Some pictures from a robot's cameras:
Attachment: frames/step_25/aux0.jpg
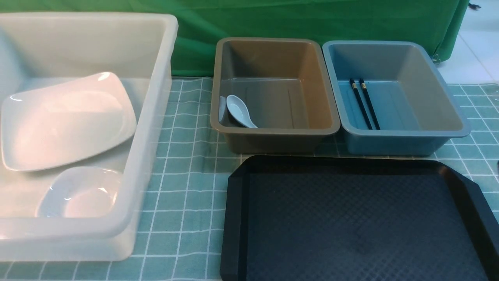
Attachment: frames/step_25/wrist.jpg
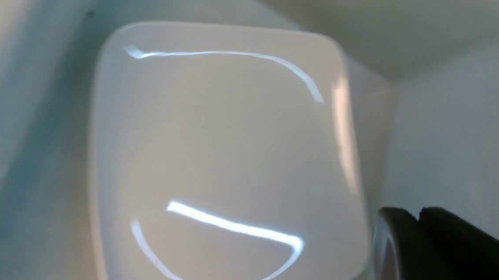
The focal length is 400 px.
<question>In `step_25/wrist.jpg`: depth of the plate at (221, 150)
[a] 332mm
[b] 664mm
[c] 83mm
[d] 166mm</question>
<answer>a</answer>
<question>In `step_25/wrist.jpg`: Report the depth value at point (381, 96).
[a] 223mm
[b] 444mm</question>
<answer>b</answer>
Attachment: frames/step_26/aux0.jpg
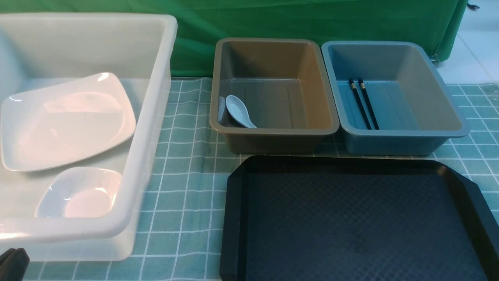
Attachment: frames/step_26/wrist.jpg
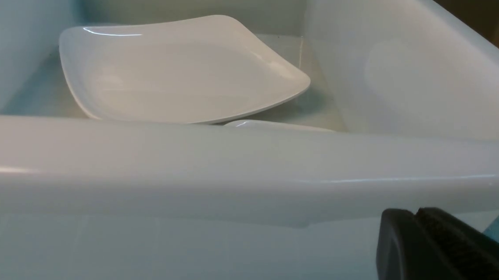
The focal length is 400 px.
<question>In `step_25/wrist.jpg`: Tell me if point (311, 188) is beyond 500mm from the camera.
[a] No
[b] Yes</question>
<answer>a</answer>
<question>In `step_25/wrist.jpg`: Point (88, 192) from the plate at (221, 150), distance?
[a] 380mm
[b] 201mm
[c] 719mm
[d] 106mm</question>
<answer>d</answer>
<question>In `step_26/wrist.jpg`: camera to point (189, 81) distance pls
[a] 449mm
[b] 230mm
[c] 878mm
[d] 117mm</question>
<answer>a</answer>
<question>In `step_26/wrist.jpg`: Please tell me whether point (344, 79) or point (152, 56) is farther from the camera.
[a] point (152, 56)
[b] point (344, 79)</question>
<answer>a</answer>
